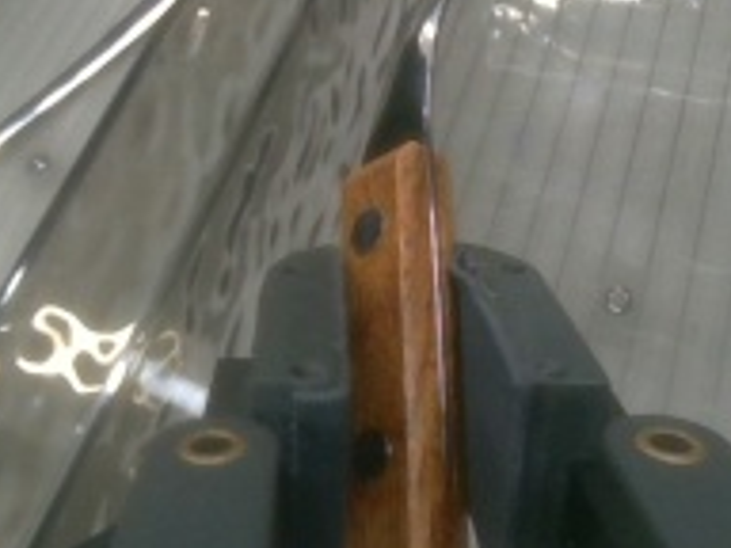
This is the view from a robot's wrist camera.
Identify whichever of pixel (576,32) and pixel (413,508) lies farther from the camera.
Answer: Pixel (576,32).
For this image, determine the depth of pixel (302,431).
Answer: 0.072 metres.
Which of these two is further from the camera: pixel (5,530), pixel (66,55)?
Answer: Pixel (66,55).
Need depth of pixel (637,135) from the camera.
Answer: 0.236 metres.
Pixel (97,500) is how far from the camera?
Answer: 0.123 metres.
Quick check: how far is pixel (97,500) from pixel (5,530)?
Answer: 0.053 metres.
